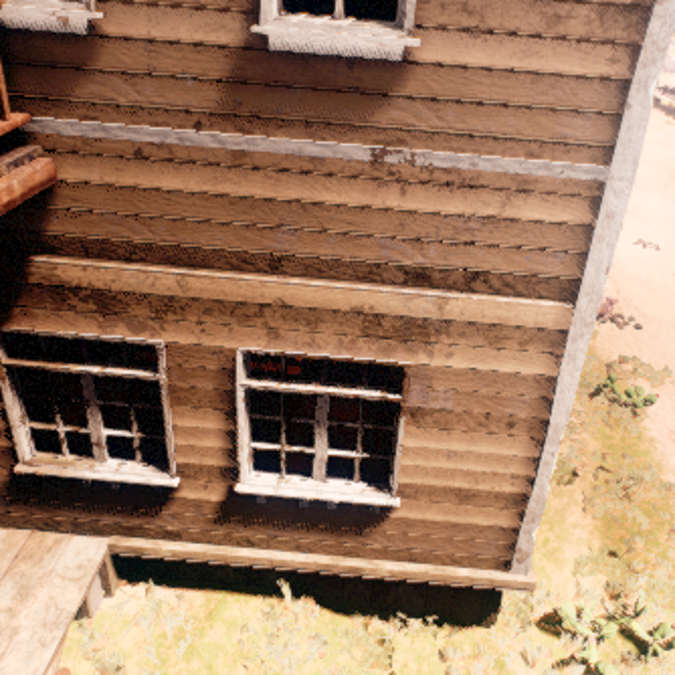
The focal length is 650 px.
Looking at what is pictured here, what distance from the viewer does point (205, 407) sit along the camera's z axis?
5.63 meters

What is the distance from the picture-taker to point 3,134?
4.18m

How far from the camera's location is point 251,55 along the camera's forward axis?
13.4 ft

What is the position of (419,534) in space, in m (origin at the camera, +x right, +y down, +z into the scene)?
(0.79, 1.84, 6.19)

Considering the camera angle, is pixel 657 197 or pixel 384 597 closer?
pixel 384 597

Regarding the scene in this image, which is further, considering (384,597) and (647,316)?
(647,316)

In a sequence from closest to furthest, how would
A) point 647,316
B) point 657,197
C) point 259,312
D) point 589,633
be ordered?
point 259,312
point 589,633
point 647,316
point 657,197

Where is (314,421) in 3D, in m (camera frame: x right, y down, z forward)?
(-0.18, 0.71, 5.67)

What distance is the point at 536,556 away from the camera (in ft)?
25.6

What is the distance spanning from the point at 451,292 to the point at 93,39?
297 cm

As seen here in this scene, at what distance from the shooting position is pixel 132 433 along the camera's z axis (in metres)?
5.96

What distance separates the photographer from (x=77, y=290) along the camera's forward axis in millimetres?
5162

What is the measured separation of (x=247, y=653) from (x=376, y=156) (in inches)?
189

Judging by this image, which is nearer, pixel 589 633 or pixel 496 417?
pixel 496 417

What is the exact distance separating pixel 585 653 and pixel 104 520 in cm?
487

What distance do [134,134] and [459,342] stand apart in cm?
281

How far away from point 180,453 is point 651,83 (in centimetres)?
475

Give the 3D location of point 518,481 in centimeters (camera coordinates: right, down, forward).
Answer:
(162, 127, 574)

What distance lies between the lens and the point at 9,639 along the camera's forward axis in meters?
5.73

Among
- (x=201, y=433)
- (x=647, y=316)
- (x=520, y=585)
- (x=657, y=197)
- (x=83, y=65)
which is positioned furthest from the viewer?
(x=657, y=197)

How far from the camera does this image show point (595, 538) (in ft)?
26.4

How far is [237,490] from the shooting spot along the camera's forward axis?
5979 mm

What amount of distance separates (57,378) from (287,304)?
16.4ft
